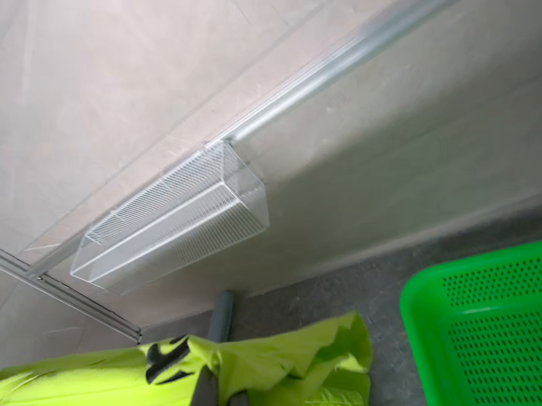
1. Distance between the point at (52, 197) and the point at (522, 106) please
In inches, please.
~34.4 in
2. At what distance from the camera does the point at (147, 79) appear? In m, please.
Estimated at 0.421 m.
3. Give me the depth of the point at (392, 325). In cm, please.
Its depth is about 57.5 cm.
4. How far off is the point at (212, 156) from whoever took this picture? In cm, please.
Roughly 47.6 cm.
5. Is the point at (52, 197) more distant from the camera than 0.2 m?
yes
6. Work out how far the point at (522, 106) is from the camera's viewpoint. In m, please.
Roughly 0.505 m from the viewpoint.
